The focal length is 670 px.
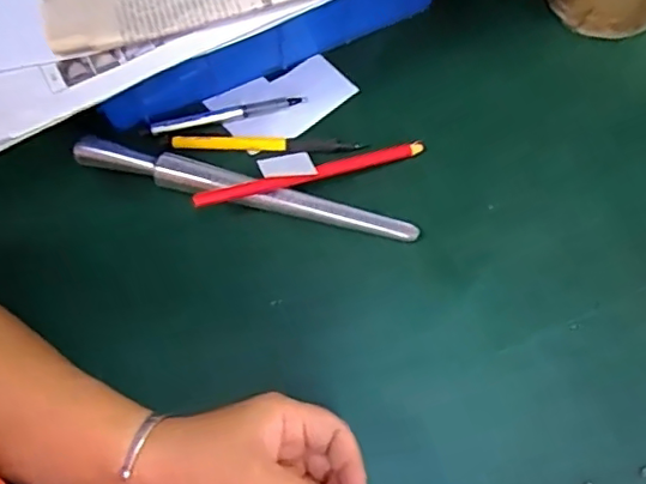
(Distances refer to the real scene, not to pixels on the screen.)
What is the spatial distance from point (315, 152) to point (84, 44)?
0.17m

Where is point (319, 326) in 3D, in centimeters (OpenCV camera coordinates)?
(-0.2, 5.5, 43.4)

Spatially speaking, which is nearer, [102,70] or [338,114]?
[102,70]

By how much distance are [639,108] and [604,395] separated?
0.771 feet

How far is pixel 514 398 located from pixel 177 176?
26.9cm

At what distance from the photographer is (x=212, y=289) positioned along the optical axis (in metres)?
0.46

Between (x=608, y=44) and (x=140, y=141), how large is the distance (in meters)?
0.37

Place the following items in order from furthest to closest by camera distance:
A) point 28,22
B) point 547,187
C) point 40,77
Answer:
1. point 28,22
2. point 547,187
3. point 40,77

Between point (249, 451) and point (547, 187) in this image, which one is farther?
point (547, 187)

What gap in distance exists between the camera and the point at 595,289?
45.3cm

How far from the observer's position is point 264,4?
1.419ft

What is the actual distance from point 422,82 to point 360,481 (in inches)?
11.76

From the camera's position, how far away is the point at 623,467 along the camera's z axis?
40.2 cm

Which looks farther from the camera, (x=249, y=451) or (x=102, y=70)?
(x=102, y=70)

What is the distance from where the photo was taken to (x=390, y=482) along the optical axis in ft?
1.30

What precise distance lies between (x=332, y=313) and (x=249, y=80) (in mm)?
208

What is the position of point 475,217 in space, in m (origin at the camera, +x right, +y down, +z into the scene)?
(0.107, -0.017, 0.472)

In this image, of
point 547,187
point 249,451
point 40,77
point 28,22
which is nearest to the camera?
point 249,451

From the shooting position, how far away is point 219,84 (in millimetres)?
523

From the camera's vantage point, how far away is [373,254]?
458mm

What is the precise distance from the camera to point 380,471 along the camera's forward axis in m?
0.40

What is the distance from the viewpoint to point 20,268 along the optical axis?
1.481 feet

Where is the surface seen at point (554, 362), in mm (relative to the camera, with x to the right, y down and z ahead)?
(148, 77, 429)
